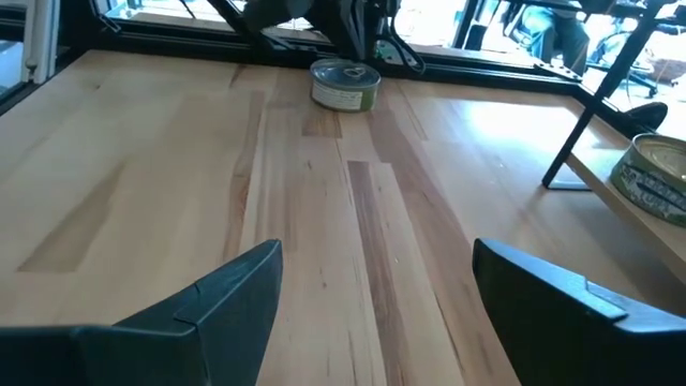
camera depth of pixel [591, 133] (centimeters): 47.3
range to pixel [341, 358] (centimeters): 19.3
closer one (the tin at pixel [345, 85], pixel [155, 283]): pixel [155, 283]
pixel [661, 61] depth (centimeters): 288.0
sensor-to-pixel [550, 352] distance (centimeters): 7.2
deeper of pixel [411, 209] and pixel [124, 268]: pixel [411, 209]
